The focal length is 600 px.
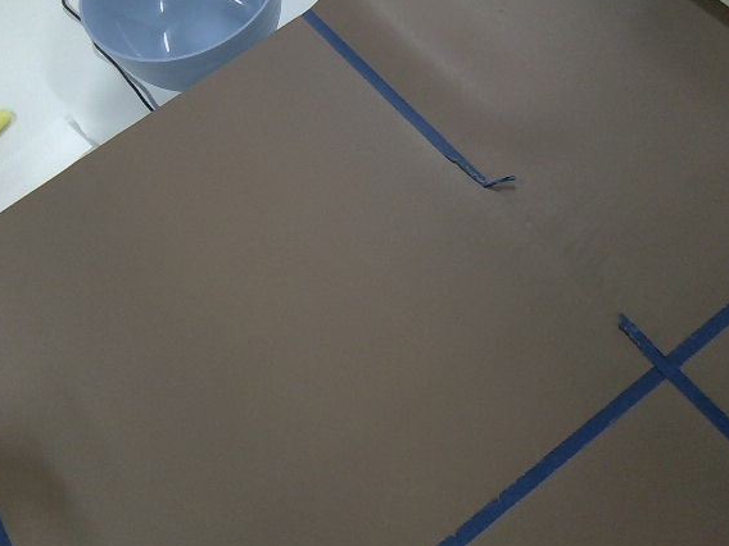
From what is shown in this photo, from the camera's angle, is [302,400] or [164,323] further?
[164,323]

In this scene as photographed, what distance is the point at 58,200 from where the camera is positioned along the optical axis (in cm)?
47.0

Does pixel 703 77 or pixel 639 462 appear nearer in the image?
pixel 639 462

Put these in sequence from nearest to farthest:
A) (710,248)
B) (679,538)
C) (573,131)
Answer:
1. (679,538)
2. (710,248)
3. (573,131)

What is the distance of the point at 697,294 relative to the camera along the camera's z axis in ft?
1.270

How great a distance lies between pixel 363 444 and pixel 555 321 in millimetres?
147

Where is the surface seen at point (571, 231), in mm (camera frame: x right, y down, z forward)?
(142, -29, 413)

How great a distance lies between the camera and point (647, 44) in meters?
0.466

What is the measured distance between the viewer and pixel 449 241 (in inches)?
16.52

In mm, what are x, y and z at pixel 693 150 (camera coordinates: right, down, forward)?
(232, -86, 426)

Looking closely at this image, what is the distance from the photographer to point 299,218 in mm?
440

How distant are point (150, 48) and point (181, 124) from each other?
16.7 centimetres

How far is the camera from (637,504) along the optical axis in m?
0.344

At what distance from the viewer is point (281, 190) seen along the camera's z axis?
0.451 meters

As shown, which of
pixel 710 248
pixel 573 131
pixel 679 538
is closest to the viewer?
pixel 679 538

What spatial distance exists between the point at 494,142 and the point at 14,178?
1.569ft

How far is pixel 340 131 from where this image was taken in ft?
1.527

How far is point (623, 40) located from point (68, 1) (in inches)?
23.84

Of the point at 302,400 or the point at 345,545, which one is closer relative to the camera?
the point at 345,545

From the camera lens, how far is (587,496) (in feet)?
1.142

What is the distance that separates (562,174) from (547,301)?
0.321 feet

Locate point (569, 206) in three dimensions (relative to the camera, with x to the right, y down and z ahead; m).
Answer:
(0.143, -0.046, 0.420)

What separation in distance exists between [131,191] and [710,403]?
1.405 feet
